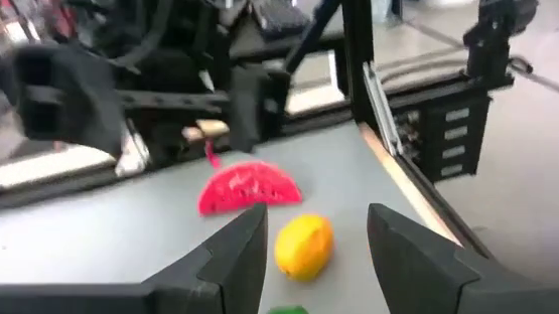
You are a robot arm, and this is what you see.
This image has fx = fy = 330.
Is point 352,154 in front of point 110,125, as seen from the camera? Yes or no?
no
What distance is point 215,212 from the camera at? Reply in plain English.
About 0.458m.
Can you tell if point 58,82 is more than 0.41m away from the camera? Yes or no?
no
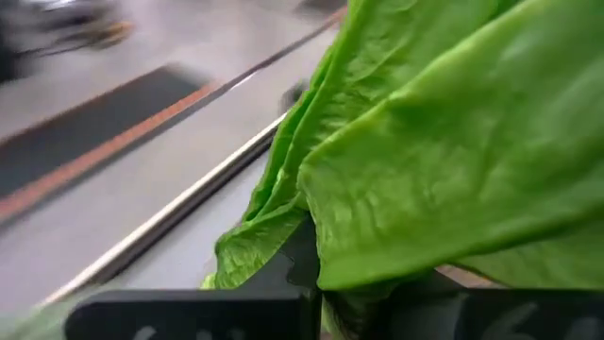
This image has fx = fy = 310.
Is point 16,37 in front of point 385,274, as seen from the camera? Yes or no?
no
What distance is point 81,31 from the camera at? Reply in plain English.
About 2.398m.
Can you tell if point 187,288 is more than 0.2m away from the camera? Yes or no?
yes
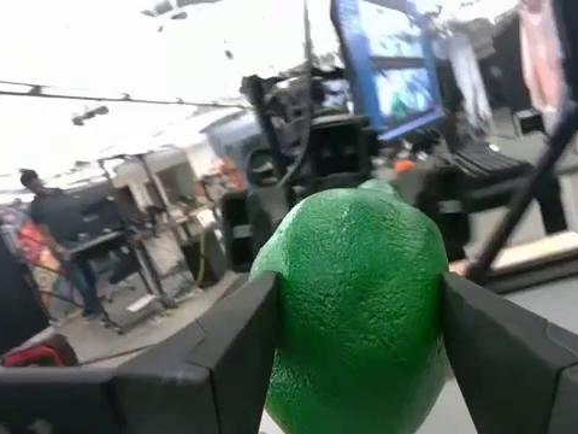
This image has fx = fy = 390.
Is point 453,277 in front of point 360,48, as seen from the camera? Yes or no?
yes
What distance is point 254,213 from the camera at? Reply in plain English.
About 0.288m.
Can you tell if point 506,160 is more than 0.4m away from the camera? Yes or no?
yes
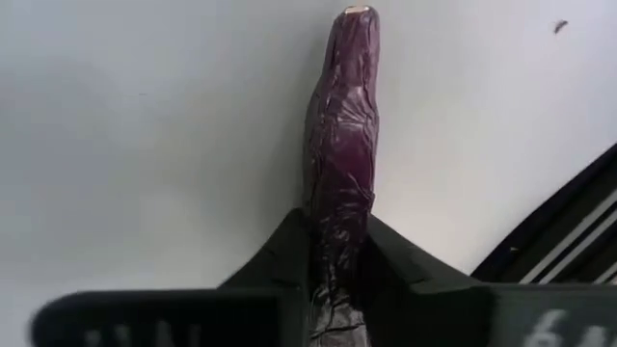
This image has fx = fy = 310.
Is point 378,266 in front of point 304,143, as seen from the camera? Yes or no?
yes
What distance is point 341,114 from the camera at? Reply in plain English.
About 0.077m.
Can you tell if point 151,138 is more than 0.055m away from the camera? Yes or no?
yes
